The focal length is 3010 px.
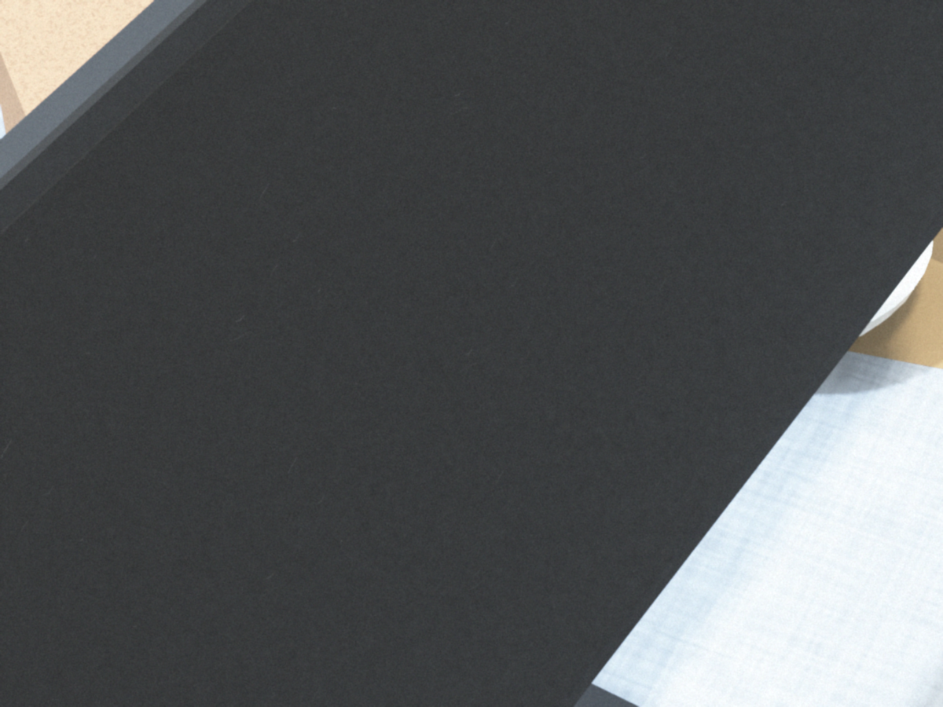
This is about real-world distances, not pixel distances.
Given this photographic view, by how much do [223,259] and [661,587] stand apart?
0.325 meters

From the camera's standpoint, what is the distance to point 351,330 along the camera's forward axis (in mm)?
626

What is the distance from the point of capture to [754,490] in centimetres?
102.7

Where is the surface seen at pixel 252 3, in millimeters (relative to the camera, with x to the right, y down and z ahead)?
(-39, -63, 540)

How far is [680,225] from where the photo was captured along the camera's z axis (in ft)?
2.512

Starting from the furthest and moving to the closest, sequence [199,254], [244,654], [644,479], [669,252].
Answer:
[644,479] > [669,252] > [244,654] > [199,254]

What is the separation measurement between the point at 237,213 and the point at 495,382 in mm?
149

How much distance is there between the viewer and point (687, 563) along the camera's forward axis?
1.005m

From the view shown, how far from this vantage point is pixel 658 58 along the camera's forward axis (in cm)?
71.1

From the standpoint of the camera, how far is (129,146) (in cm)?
52.3

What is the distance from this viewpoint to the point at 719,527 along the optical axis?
101.6 centimetres

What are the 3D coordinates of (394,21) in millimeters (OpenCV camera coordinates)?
(-15, -65, 590)

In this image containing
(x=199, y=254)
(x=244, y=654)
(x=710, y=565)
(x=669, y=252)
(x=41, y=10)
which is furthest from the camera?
(x=41, y=10)

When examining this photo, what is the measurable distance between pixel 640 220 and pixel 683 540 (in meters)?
0.151

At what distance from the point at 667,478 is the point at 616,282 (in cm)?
10.4

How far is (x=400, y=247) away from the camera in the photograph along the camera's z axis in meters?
0.631

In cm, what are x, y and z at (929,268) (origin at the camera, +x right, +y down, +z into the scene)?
(16.7, -3.1, 109.9)

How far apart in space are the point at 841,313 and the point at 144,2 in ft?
1.041

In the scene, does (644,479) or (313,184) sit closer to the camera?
(313,184)

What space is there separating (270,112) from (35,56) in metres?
0.531

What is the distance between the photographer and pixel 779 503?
102.2cm

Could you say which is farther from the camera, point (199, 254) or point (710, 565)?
point (710, 565)
